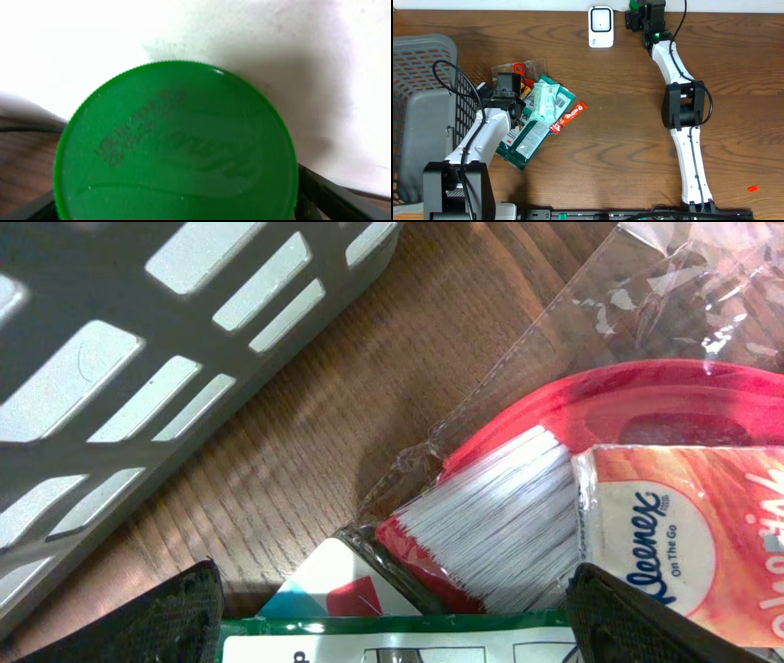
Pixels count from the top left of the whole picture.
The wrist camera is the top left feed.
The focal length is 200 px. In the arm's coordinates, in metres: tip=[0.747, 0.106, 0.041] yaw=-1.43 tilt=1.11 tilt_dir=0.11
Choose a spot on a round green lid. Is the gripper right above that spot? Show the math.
Round green lid: at (177, 140)
Going straight down, the gripper lands at: (193, 181)
Error right in the picture ≈ -0.009 m
Error up in the picture ≈ 0.003 m
Picture right, in the arm's axes = (cos(yaw), sin(yaw)) = (cos(-1.43), sin(-1.43)) = (0.140, -0.990)
Picture up, in the arm's axes = (-sin(yaw), cos(yaw)) = (0.990, 0.140)
Move = error right * picture right + error up * picture up = -0.009 * (0.140, -0.990) + 0.003 * (0.990, 0.140) = (0.002, 0.009) m
Target = tip + move = (0.747, 0.106) + (0.002, 0.009) = (0.749, 0.115) m
Distance to move = sqrt(0.002^2 + 0.009^2) = 0.009 m
Lined up (within 0.02 m)? 0.009 < 0.02, so yes
